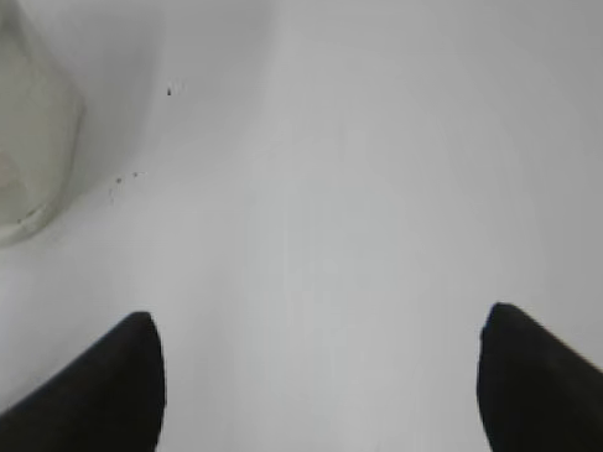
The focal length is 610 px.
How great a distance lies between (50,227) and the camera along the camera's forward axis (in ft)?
1.31

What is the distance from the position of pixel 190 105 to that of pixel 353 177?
133 millimetres

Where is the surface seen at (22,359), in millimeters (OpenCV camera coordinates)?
(-160, 77, 359)

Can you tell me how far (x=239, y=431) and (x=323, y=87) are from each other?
23.5 cm

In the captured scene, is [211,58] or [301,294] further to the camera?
[211,58]

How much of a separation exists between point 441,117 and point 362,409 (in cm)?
19.8

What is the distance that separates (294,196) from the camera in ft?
1.27

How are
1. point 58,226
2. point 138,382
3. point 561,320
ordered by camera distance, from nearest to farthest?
point 138,382
point 561,320
point 58,226

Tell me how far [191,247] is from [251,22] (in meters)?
0.19

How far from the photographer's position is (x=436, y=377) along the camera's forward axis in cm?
32.0

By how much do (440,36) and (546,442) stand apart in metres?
0.39

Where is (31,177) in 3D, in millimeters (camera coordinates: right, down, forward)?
(-158, -28, 368)

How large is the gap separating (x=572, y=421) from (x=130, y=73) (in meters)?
0.43

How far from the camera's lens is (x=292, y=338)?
1.120 ft

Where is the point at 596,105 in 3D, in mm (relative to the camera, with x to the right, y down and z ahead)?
(191, -78, 388)

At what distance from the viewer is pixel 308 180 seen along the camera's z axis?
0.39 meters

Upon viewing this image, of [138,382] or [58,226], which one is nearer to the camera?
[138,382]

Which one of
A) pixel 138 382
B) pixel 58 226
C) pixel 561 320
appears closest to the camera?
pixel 138 382

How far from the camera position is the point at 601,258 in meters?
0.34

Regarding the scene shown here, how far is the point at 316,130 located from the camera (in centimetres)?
40.9

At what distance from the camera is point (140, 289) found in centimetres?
37.1

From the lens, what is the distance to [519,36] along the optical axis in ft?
1.39
